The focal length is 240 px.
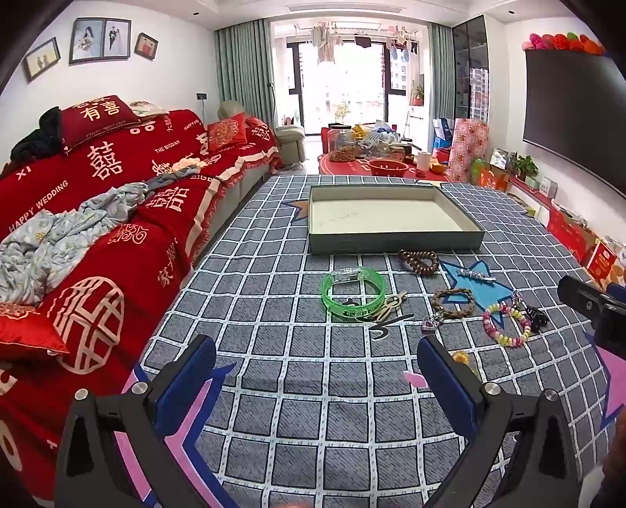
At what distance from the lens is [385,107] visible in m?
3.907

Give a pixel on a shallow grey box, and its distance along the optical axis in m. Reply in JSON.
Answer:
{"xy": [395, 238], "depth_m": 0.332}

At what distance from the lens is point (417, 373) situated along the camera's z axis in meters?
0.194

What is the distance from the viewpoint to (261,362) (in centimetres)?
21.7

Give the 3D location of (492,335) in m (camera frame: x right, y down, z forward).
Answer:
(0.199, 0.076, 0.211)

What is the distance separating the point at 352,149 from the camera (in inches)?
49.26

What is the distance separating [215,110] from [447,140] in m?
3.162

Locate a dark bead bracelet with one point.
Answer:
(420, 263)

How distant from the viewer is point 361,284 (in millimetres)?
298

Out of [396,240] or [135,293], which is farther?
[135,293]

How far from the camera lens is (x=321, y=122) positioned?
4.214 metres

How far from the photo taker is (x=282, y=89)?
3215 millimetres

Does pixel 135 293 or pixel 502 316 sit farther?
pixel 135 293

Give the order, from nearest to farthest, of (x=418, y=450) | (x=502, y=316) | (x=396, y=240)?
(x=418, y=450), (x=502, y=316), (x=396, y=240)

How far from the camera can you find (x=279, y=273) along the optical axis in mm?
323

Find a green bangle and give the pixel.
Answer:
(354,291)

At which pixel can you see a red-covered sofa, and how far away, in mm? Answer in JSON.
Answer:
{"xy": [134, 172], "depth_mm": 1104}

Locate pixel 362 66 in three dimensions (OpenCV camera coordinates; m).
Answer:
(0.883, -3.820, 3.335)

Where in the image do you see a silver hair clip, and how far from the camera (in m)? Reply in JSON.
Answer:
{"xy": [478, 274], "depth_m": 0.287}

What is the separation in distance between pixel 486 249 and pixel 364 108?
4812 millimetres

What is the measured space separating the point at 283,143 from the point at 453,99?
256.5 centimetres

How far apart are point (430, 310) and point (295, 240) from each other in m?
0.233

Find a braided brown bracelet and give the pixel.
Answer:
[454, 302]
